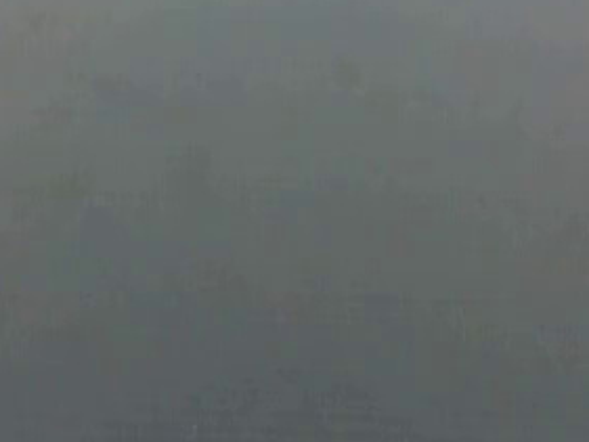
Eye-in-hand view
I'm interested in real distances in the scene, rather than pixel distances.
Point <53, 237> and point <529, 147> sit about 12.2 cm from each other.
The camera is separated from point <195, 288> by 28.2 cm.
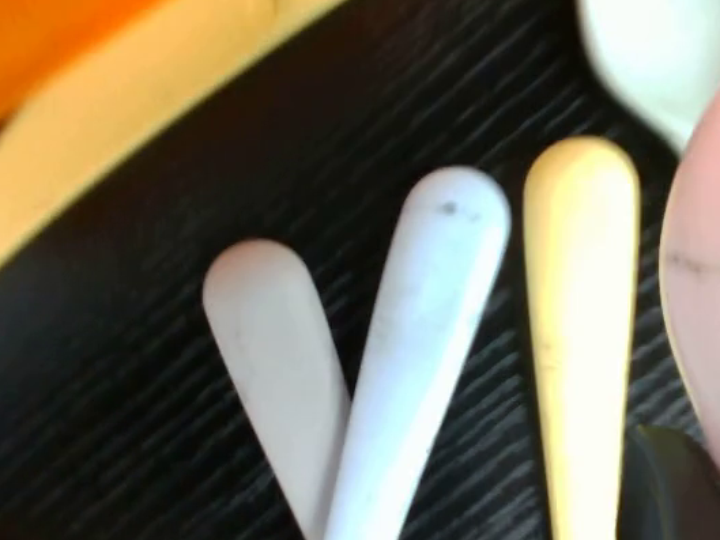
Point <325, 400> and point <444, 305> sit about 3.2 cm from each other.
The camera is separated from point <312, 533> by 17.5 cm.
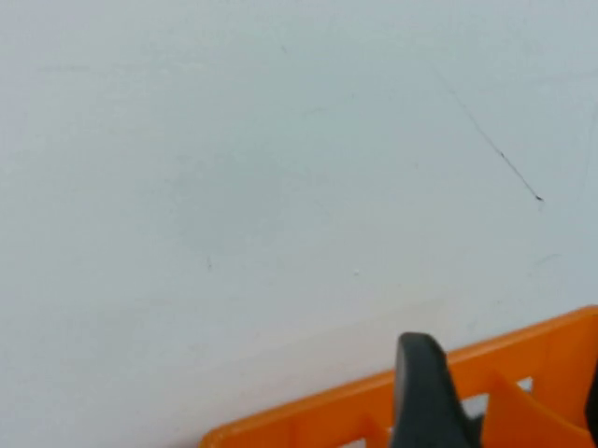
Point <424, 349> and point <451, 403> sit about 1.7 cm from each other.
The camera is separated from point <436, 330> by 28.9 cm.
